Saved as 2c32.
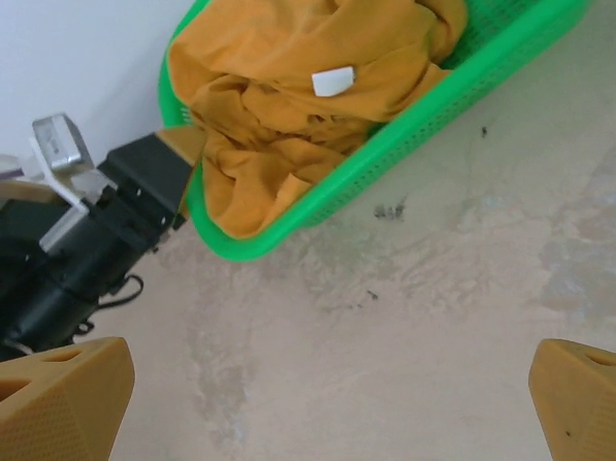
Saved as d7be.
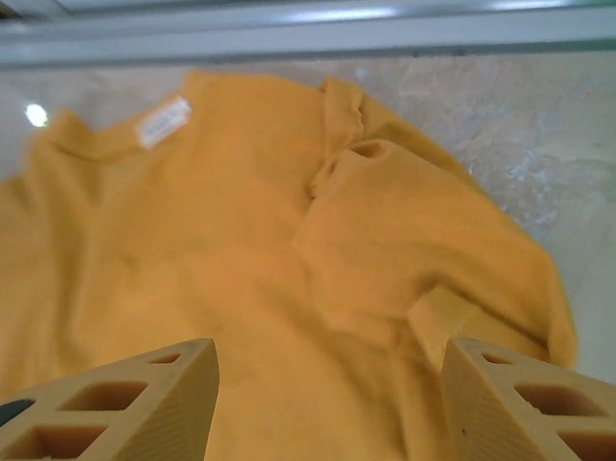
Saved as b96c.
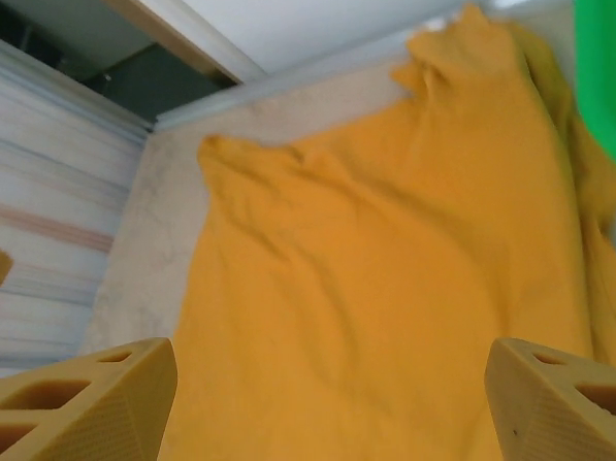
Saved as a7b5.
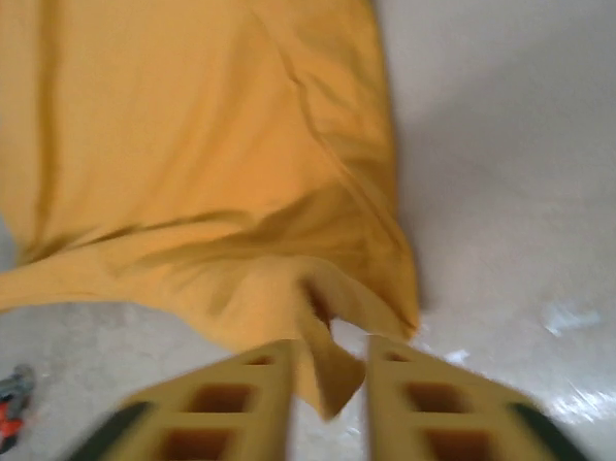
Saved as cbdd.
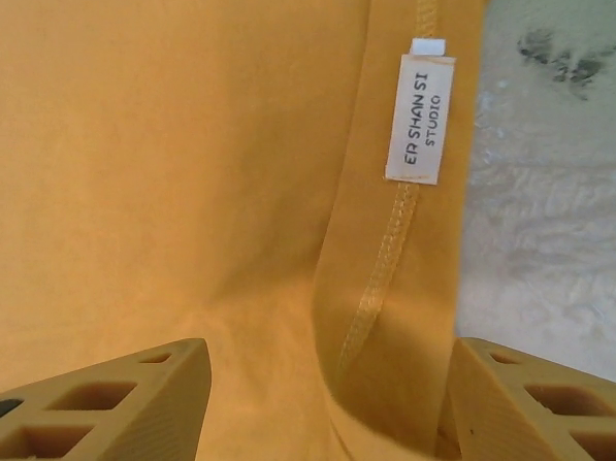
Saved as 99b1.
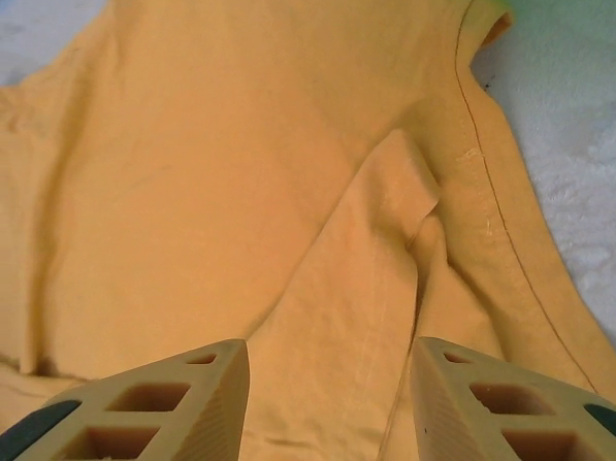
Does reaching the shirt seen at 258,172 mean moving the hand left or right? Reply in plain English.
Left, no doubt.
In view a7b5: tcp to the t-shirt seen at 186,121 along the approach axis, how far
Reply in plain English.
About 21.5 centimeters, forward only.
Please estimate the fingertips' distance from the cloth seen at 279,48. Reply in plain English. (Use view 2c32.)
The cloth seen at 279,48 is 26.7 centimeters away.
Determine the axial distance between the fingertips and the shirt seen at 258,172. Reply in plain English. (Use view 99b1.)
Roughly 16.7 centimeters ahead of the tips.
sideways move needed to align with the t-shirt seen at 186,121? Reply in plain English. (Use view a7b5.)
10.4 centimeters to the left, approximately.
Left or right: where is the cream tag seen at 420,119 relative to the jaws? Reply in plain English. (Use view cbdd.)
Should be right.
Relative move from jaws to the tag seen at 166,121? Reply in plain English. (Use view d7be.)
11.5 centimeters to the left, 0.2 centimeters up and 20.9 centimeters forward to get there.
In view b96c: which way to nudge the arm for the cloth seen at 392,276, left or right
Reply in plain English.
Right.
